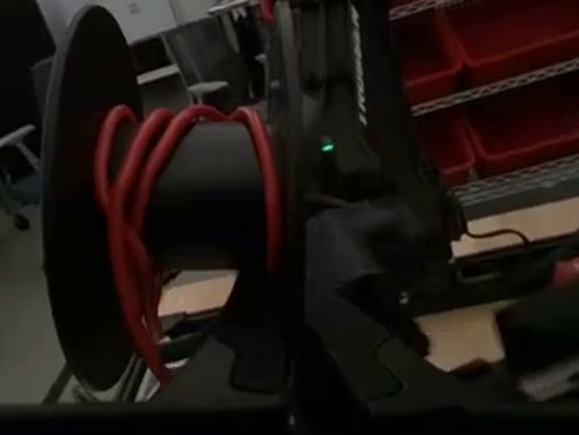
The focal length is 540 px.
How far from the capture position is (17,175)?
3.459 metres

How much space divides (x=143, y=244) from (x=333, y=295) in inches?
1.70

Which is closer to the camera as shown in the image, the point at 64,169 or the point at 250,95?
the point at 64,169

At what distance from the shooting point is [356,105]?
352mm

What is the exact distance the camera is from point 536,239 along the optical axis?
0.688 metres

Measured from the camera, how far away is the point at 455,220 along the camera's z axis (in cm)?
58.1

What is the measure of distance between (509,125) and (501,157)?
181 mm

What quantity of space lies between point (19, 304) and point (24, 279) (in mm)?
330

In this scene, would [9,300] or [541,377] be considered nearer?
[541,377]

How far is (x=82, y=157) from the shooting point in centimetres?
10.5

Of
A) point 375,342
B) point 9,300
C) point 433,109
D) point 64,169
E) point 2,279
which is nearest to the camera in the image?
point 375,342

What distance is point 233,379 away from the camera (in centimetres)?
6.3

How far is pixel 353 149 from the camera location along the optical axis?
0.337 m

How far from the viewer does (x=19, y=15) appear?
368.9 centimetres

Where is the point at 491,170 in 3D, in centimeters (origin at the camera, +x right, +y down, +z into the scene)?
(70.1, -16.5, 194.2)

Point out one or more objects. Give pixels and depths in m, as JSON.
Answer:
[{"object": "black spool", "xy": [143, 212], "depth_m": 0.107}]

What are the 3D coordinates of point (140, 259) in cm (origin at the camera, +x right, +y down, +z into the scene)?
(-3.1, 0.9, 11.0)

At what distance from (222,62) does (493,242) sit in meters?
3.115
